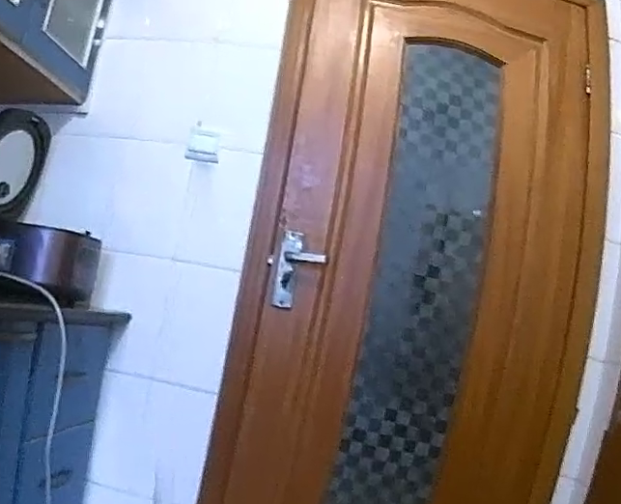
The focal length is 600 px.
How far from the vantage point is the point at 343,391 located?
1.36 meters

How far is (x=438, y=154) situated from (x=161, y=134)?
685 mm

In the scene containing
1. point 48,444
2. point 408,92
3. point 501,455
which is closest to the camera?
point 48,444

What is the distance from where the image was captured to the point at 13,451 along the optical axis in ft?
3.09

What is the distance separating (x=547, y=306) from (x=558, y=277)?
0.08 meters

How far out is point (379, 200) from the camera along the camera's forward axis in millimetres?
1420

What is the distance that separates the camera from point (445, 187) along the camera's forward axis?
1.43 m

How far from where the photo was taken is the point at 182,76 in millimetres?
1498

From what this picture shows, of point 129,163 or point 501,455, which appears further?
point 129,163

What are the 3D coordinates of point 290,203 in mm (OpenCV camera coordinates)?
(-45, -116, 1419)

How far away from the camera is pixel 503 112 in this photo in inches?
57.27

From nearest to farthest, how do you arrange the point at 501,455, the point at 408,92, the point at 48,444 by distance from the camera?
the point at 48,444 < the point at 501,455 < the point at 408,92

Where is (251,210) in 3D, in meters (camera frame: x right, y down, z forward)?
(-0.139, -0.102, 1.443)

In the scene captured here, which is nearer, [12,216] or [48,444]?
[48,444]

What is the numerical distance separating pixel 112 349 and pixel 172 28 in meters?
0.88

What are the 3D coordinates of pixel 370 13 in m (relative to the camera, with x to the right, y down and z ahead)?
(0.182, -0.635, 1.492)

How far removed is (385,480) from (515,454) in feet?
1.09

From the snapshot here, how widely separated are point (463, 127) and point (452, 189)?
6.57 inches

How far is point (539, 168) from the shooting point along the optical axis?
1.43 metres

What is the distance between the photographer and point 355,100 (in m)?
1.46

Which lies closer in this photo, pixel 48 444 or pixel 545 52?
pixel 48 444

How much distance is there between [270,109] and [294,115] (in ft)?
0.22

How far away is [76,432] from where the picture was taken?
1.24m
